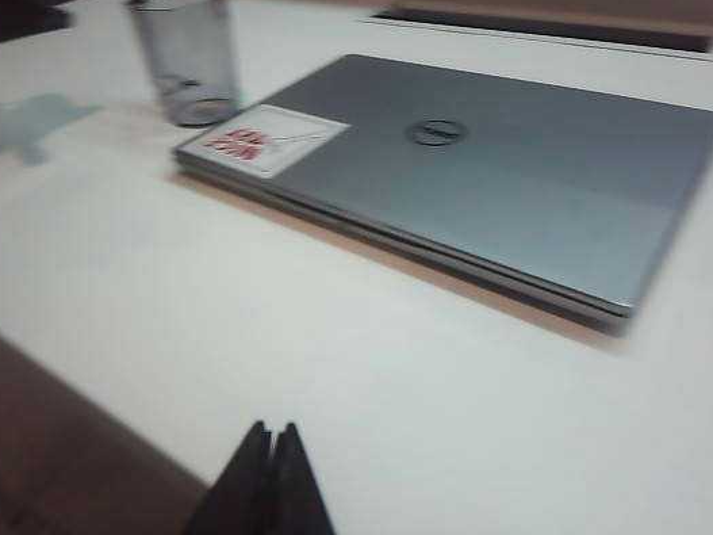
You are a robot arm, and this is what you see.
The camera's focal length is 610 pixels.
<question>If the frame were rotated by two half-turns, where would the laptop sit relative to the cup, right or left?
[1] right [2] left</question>
<answer>1</answer>
<question>Would shifting the cup to the left, in the camera's view, reduce its clearance from the laptop?
[1] yes [2] no</question>
<answer>2</answer>
<question>If detections are sorted by top-left-origin y in descending order, which comes first, the cup or the laptop?
[1] the laptop [2] the cup</question>
<answer>1</answer>
